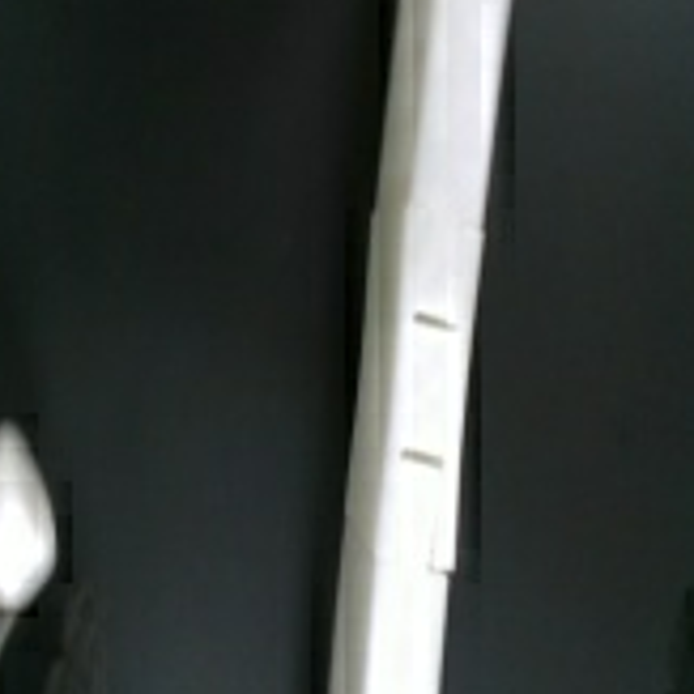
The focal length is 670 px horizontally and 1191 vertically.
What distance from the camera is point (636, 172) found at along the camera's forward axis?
220 mm

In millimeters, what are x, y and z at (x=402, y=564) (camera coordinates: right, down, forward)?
(14, 31, 171)

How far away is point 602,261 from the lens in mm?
218

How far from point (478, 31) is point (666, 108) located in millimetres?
89

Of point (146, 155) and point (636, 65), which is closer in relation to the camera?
point (146, 155)

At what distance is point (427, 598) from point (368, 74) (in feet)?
0.279

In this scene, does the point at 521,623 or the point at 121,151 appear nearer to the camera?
the point at 121,151

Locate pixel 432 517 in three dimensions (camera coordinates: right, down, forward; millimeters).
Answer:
(22, 24, 172)

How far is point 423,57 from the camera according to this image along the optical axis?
0.169 m

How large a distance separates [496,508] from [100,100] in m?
0.134

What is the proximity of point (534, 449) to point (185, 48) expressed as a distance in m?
0.126

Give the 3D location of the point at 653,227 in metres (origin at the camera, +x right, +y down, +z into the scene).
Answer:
(0.102, -0.022, 0.223)

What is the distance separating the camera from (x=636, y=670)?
0.227m

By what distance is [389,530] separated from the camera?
17.0cm

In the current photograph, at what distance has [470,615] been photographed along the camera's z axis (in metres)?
0.210

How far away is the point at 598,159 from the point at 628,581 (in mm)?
79

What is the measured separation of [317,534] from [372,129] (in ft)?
0.225

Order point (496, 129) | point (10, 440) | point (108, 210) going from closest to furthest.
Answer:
1. point (10, 440)
2. point (108, 210)
3. point (496, 129)

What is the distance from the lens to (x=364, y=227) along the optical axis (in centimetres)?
19.7

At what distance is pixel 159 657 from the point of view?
18.6cm

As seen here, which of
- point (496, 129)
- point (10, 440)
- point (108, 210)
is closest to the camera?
point (10, 440)

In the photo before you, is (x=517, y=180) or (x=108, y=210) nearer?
(x=108, y=210)

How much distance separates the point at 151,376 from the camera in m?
0.183
